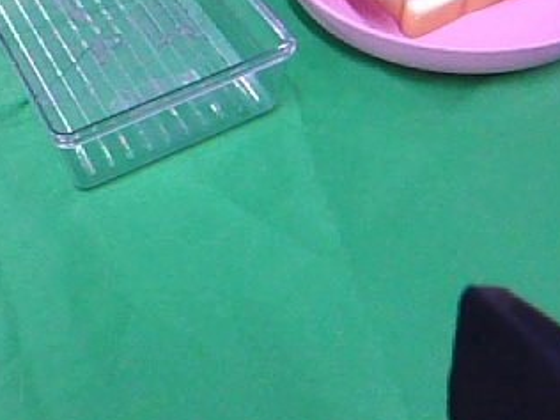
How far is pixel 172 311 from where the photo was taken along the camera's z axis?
1.325 feet

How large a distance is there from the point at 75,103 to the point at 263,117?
10.5 cm

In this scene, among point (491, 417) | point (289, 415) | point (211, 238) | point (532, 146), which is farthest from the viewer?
point (532, 146)

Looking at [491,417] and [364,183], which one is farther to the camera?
[364,183]

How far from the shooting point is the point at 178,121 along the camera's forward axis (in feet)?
1.50

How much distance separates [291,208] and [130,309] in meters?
0.10

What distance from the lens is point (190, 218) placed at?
432 millimetres

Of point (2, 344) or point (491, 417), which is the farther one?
point (2, 344)

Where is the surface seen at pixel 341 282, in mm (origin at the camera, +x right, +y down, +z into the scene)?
(28, 33, 415)

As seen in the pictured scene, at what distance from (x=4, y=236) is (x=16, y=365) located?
0.230 ft

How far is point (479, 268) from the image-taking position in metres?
0.42

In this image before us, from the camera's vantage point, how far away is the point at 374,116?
1.555 ft

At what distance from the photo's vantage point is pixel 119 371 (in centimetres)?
38.6

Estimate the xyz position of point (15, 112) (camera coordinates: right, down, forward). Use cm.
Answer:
(-14.6, -5.3, 47.0)

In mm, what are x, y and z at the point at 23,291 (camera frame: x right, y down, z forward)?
(-120, 39, 406)

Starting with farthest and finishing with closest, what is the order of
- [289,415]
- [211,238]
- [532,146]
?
1. [532,146]
2. [211,238]
3. [289,415]

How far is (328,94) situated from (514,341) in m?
0.38

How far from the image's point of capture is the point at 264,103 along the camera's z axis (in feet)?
1.56

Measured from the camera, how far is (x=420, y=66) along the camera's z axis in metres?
0.48

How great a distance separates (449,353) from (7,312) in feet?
0.65

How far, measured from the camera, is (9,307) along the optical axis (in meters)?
0.40

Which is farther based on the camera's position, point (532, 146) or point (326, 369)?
point (532, 146)
